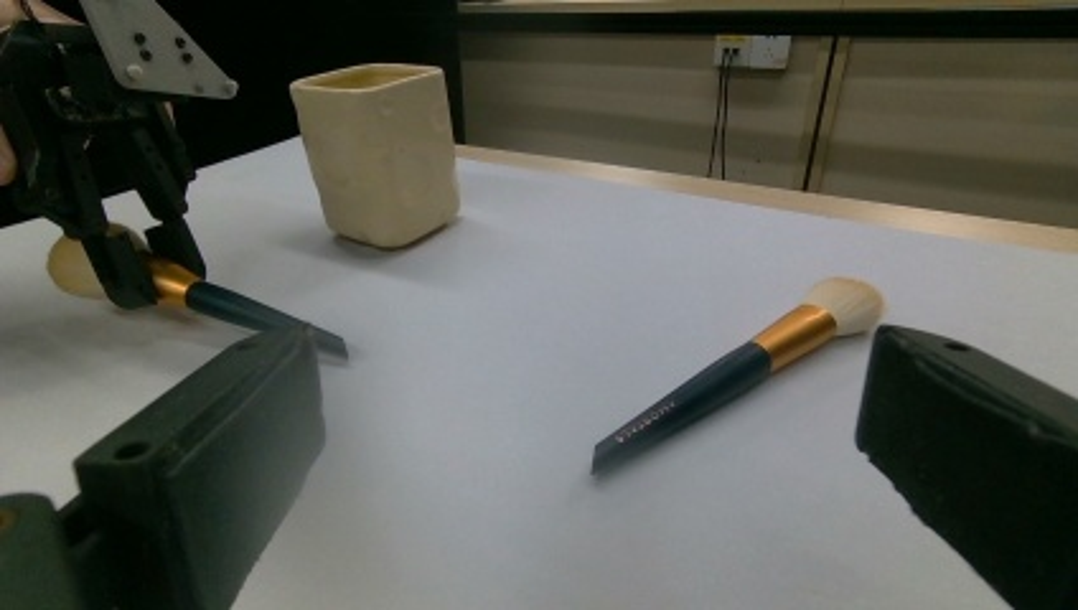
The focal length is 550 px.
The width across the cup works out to 0.096 m.
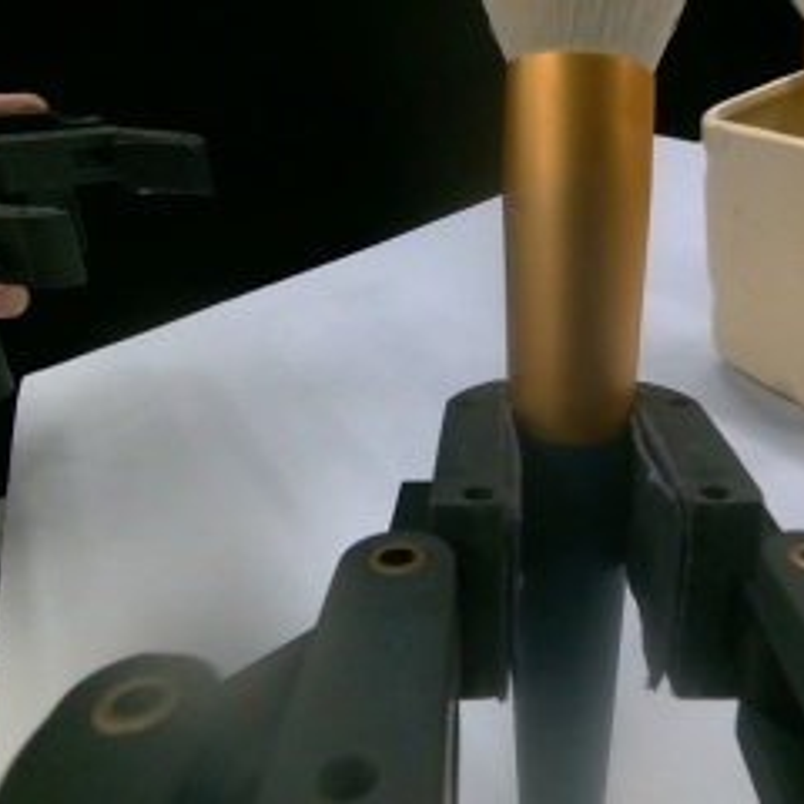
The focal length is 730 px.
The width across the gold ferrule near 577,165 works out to 0.015 m.
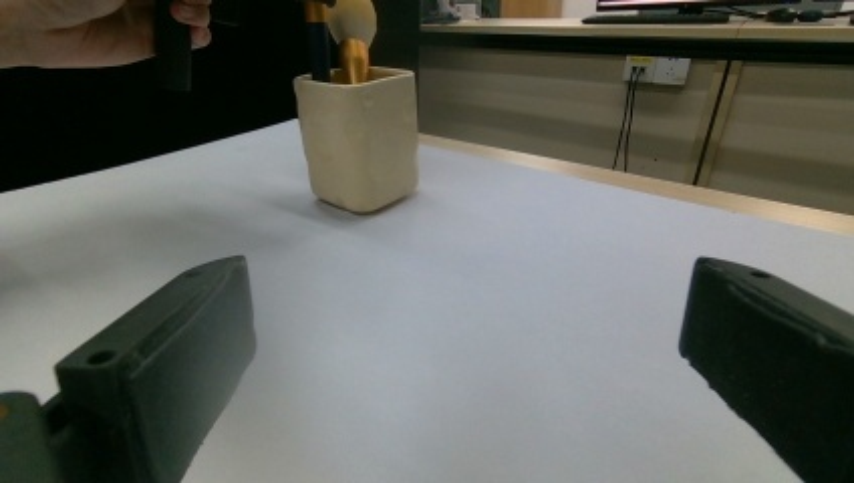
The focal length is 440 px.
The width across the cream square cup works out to 0.097 m.
